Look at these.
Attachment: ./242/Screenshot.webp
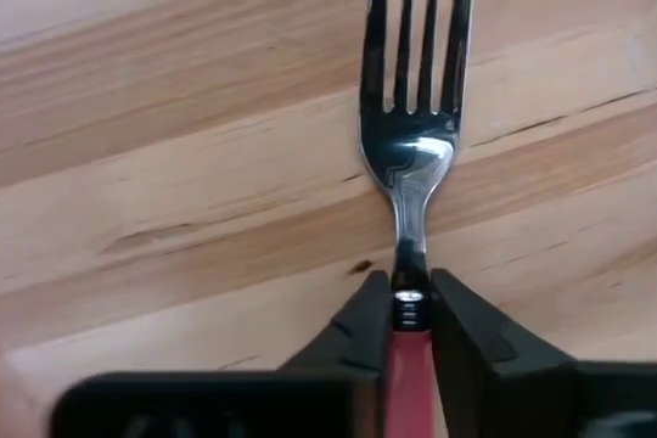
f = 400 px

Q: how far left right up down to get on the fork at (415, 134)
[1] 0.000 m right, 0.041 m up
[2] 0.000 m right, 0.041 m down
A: 1
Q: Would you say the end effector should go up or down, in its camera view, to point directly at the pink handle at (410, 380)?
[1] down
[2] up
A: 1
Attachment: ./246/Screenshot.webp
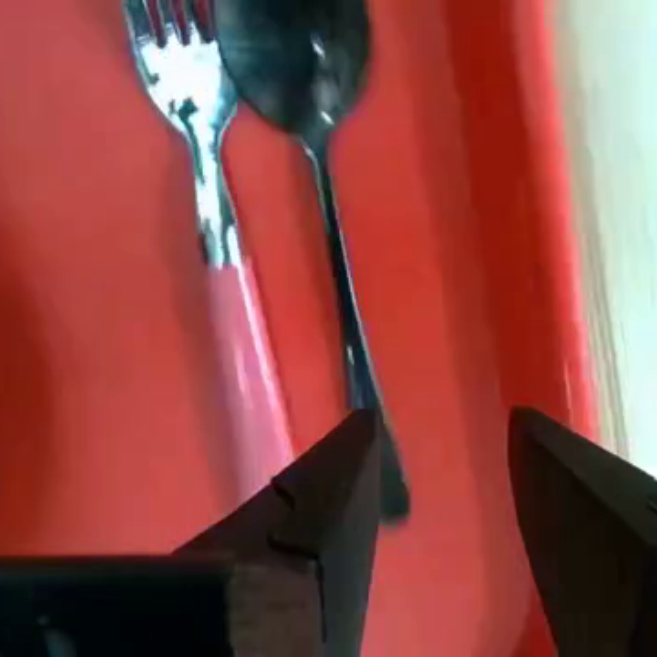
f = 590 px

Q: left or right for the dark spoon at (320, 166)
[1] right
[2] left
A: 2
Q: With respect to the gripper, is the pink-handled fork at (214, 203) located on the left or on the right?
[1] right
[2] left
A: 2
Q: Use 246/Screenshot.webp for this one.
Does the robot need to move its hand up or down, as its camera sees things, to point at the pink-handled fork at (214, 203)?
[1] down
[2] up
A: 2
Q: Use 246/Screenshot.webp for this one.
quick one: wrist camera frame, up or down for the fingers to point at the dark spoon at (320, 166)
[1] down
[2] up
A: 2
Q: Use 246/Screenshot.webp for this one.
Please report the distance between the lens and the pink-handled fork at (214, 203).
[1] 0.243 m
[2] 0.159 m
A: 2
